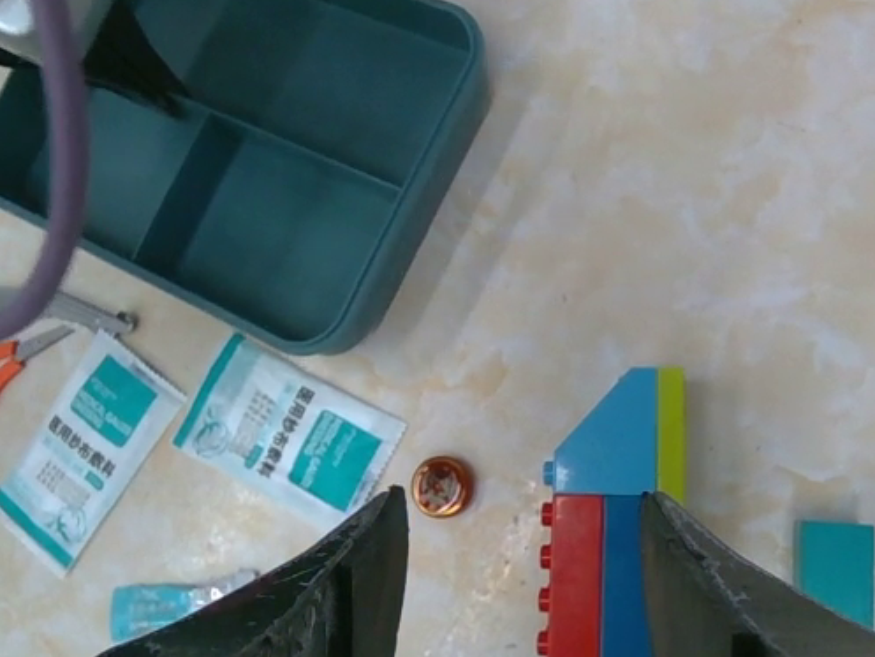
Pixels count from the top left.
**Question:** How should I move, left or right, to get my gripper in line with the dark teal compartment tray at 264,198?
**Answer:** It's left for the dark teal compartment tray at 264,198.

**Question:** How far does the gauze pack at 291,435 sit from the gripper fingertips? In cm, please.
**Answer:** About 22.0 cm from the gauze pack at 291,435.

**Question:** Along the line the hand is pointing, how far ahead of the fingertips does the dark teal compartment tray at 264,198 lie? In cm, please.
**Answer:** I'd say 22.5 cm.

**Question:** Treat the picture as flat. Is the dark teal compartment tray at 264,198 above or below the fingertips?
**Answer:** In the picture, the dark teal compartment tray at 264,198 is above the fingertips.

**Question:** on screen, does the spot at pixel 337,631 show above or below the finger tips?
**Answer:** The spot at pixel 337,631 appears below the finger tips in the frame.

